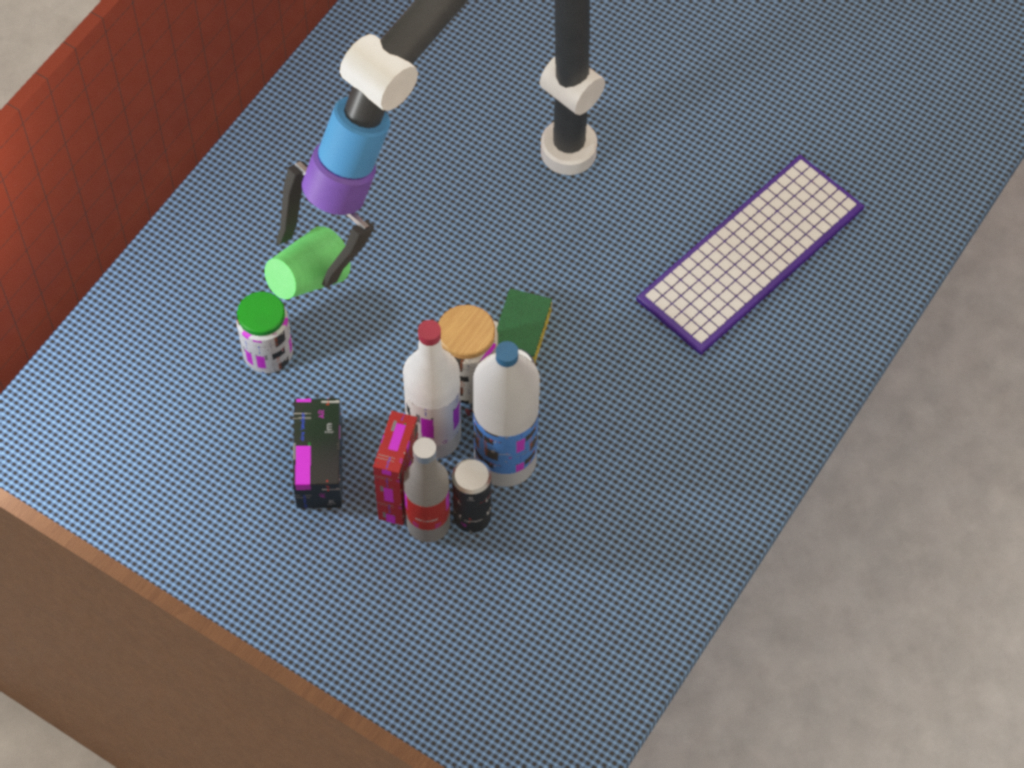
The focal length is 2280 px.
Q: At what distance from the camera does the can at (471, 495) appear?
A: ~305cm
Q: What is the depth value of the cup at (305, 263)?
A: ~298cm
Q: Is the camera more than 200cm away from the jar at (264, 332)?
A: Yes
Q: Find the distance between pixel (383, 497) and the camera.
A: ~310cm
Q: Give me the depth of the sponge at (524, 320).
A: ~328cm
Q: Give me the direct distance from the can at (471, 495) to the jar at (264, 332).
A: ~39cm
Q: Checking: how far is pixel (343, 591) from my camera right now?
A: ~312cm
